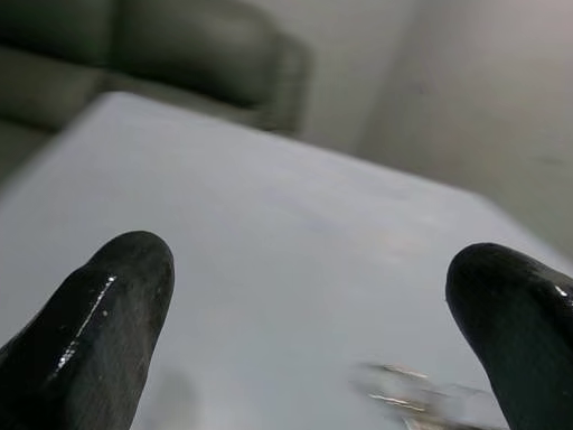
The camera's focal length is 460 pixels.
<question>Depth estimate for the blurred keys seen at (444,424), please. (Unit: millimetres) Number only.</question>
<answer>268</answer>
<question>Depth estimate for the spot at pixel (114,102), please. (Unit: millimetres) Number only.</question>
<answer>747</answer>
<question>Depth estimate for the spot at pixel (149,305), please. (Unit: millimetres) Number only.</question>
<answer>85</answer>
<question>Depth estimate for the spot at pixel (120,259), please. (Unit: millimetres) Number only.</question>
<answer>84</answer>
